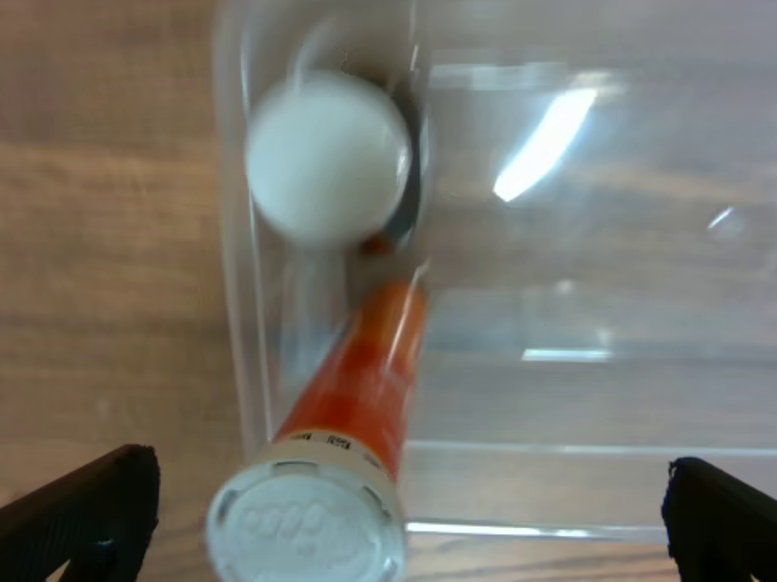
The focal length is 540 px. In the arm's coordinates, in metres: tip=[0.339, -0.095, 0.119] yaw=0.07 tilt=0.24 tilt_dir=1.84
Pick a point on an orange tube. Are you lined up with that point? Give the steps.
Orange tube: pixel (354, 402)
Going straight down, the gripper lands at: (404, 476)
Gap right in the picture ≈ -0.012 m
Gap up in the picture ≈ 0.005 m
Picture right, in the arm's axes = (cos(yaw), sin(yaw)) = (cos(0.07), sin(0.07)) = (0.998, 0.070)
Picture up, in the arm's axes = (-sin(yaw), cos(yaw)) = (-0.070, 0.998)
Move = gap right × picture right + gap up × picture up = -0.012 × (0.998, 0.070) + 0.005 × (-0.070, 0.998) = (-0.012, 0.004) m
Goal = tip + move = (0.339, -0.095) + (-0.012, 0.004) = (0.327, -0.091) m
Distance to move = √((-0.012)² + 0.004²) = 0.013 m
Lined up (within 0.02 m)? 0.013 < 0.02, so yes
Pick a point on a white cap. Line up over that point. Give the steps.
White cap: pixel (304, 518)
Going straight down, the gripper lands at: (404, 476)
Gap right in the picture ≈ -0.015 m
Gap up in the picture ≈ 0.000 m
Picture right, in the arm's axes = (cos(yaw), sin(yaw)) = (cos(0.07), sin(0.07)) = (0.998, 0.070)
Picture up, in the arm's axes = (-sin(yaw), cos(yaw)) = (-0.070, 0.998)
Move = gap right × picture right + gap up × picture up = -0.015 × (0.998, 0.070) + 0.000 × (-0.070, 0.998) = (-0.015, -0.001) m
Goal = tip + move = (0.339, -0.095) + (-0.015, -0.001) = (0.324, -0.096) m
Distance to move = √((-0.015)² + (-0.001)²) = 0.015 m
Already lined up (within 0.02 m)? 0.015 < 0.02, so yes
